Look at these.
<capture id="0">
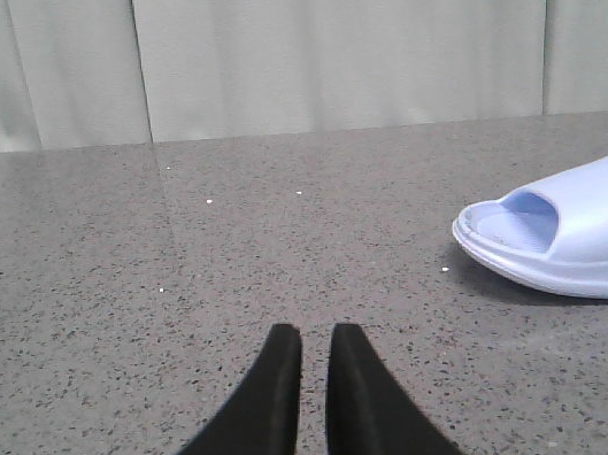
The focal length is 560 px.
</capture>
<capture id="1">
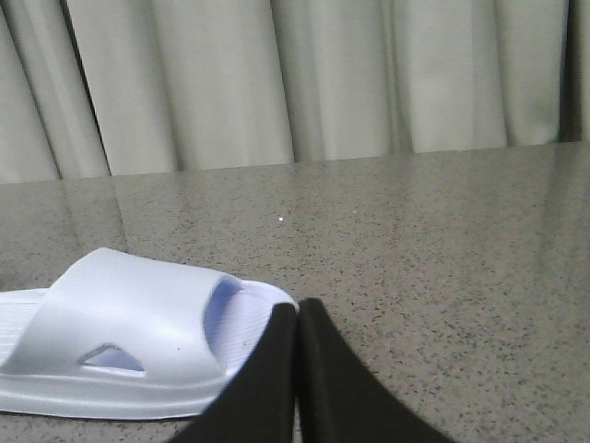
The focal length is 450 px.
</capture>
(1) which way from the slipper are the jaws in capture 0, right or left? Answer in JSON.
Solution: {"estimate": "left"}
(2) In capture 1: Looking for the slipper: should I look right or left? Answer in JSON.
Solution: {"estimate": "left"}
